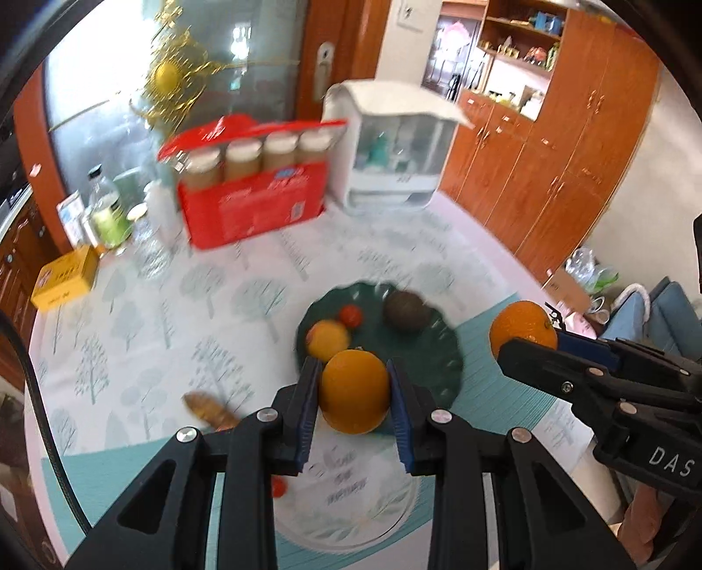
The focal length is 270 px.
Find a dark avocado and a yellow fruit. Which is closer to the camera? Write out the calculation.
Dark avocado: at (406, 310), depth: about 37.9 cm
Yellow fruit: at (328, 339), depth: about 33.4 cm
Compare the depths: 33.4 < 37.9
Closer to the camera: yellow fruit
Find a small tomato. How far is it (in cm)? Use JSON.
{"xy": [279, 487], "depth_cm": 23.7}
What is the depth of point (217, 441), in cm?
7.1
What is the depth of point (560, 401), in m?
0.364
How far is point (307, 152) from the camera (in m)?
0.425
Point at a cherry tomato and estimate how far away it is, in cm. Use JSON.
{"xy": [351, 316], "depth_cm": 38.8}
